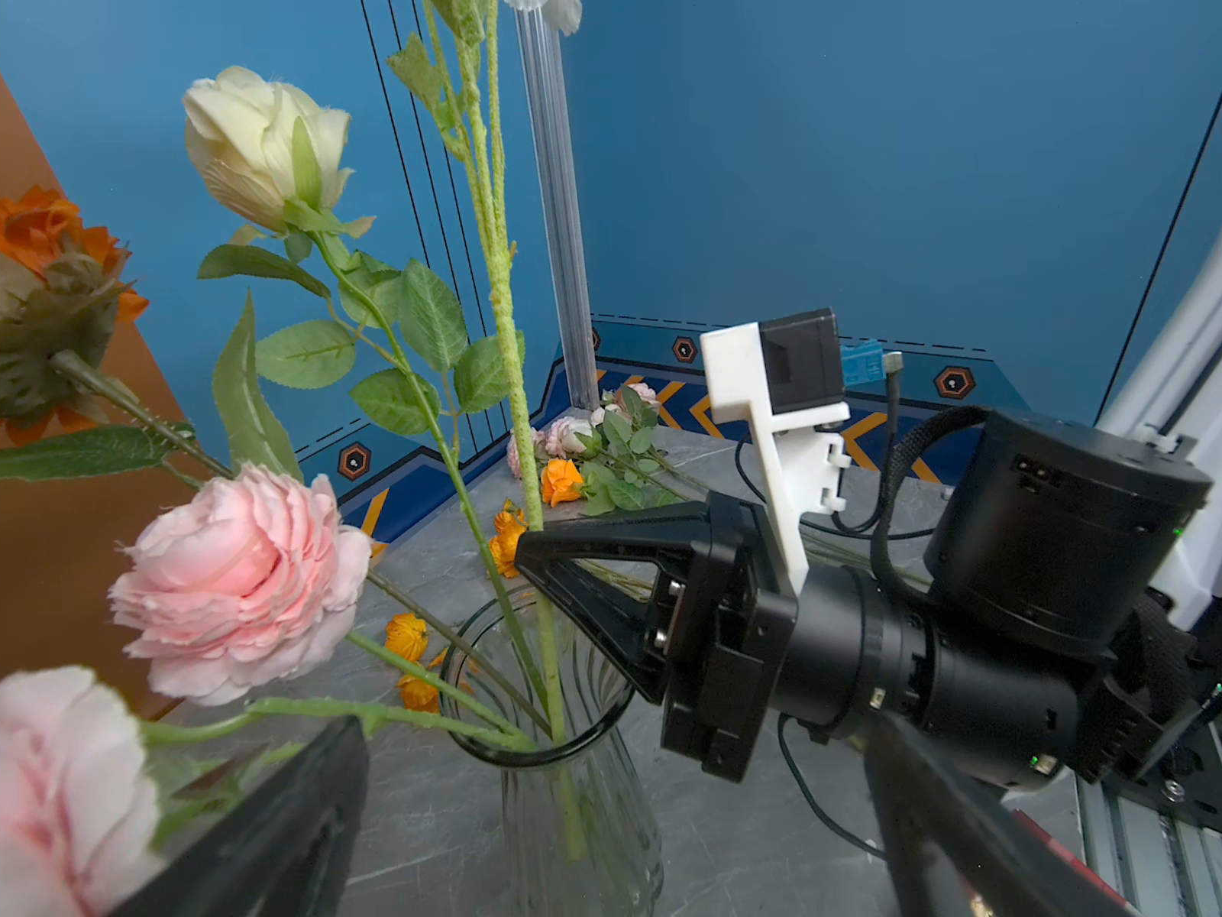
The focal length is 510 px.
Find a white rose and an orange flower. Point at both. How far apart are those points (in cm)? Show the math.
White rose: pixel (241, 109), depth ≈ 23.6 cm
Orange flower: pixel (12, 288), depth ≈ 17.0 cm
Offset across the image ≈ 10.0 cm
Depth offset = 23.6 − 17.0 = 6.6 cm
Total distance = √(offset across the image² + depth offset²) = √(10.0² + 6.6²) = 12.0 cm
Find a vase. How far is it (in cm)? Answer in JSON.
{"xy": [583, 845], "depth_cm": 27.9}
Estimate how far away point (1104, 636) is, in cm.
16.1
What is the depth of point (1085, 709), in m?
0.19
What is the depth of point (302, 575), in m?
0.16
